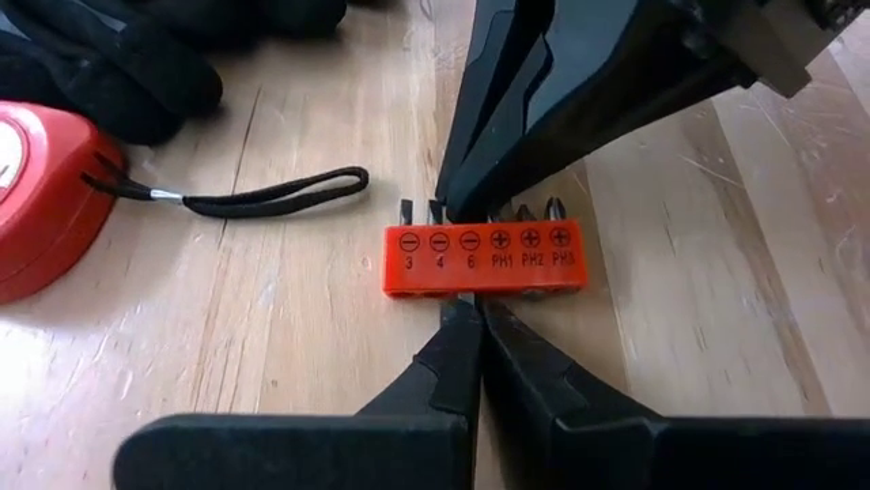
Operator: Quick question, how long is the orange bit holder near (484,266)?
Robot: 0.049 meters.
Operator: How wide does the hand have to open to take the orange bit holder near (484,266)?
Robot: 0.018 meters.
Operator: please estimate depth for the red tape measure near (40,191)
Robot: 0.112 meters.
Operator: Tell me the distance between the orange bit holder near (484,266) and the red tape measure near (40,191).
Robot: 0.115 meters.
